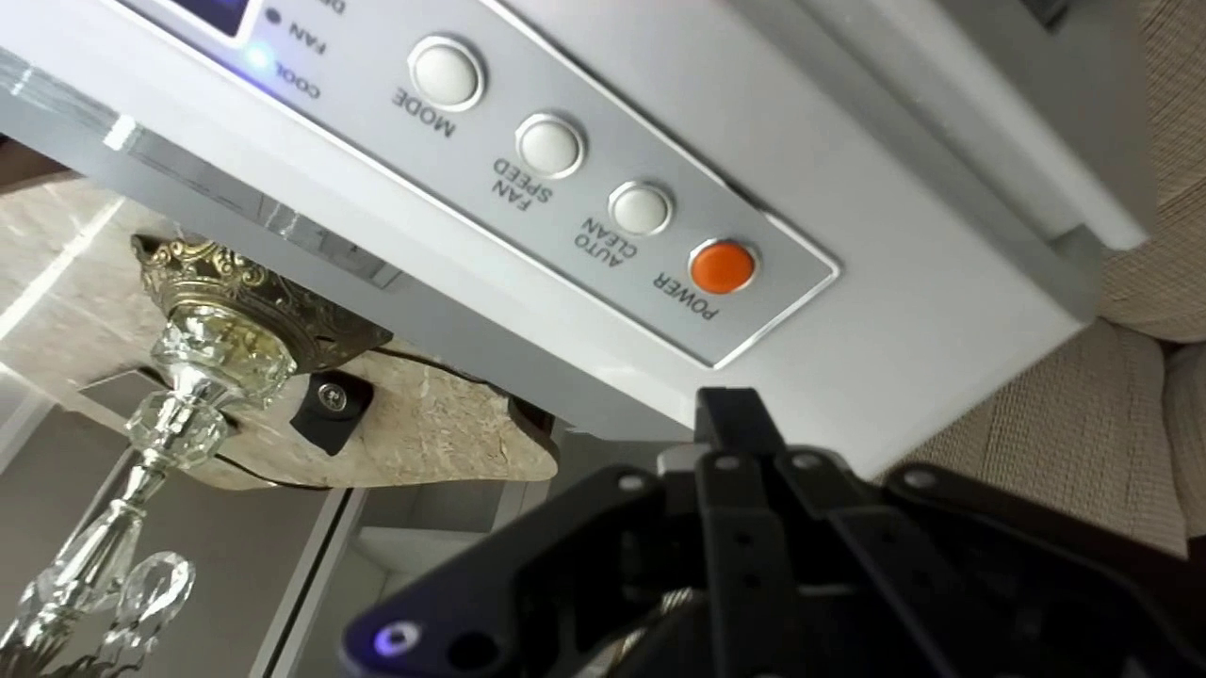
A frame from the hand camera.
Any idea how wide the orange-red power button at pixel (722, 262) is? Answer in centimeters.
1.6 centimeters.
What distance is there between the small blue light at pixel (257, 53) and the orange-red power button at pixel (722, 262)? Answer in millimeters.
115 millimeters.
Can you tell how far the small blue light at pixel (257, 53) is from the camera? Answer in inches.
5.8 inches.
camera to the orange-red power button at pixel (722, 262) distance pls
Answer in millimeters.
176 millimeters.
